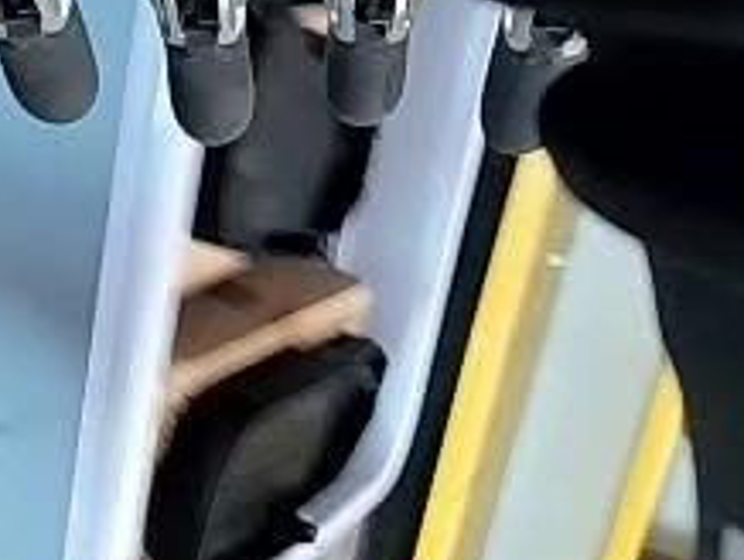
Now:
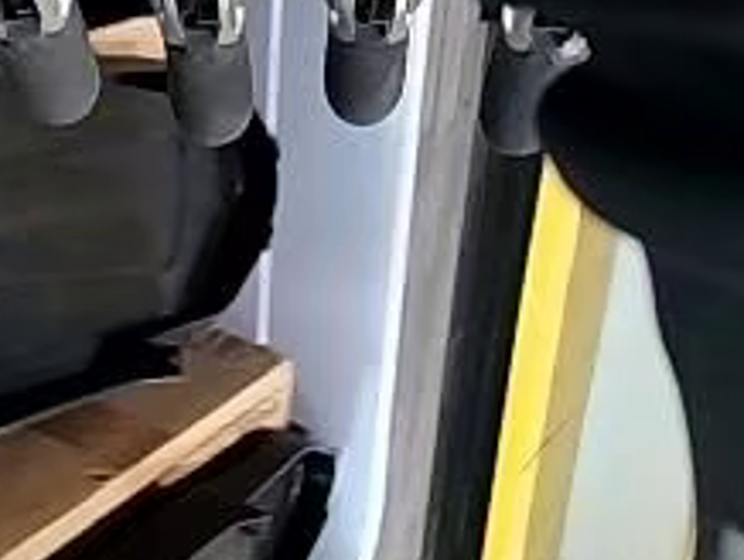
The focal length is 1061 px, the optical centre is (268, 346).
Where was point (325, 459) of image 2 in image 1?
[382, 362]
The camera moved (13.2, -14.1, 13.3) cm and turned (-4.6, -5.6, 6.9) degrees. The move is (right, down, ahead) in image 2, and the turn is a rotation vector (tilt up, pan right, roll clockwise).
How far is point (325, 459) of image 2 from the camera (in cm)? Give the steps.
Same point in image 1: (382, 362)
Lens distortion: small
With the camera's turn undone = (382, 362) rotated by (4.6, 5.6, -6.9) degrees = (485, 256)
Disparity in y = 256 − 459 = -203 px
Pixels from centre = 256 − 346 = -90 px
Depth = (focal length × move down − pixels from centre × move ahead) / disparity = (1061 × (-14.1) − (-90) × 13.3) / (-203) = (-14960.1 − (-1197)) / (-203) = -13763.1 / (-203) = 67.8 cm
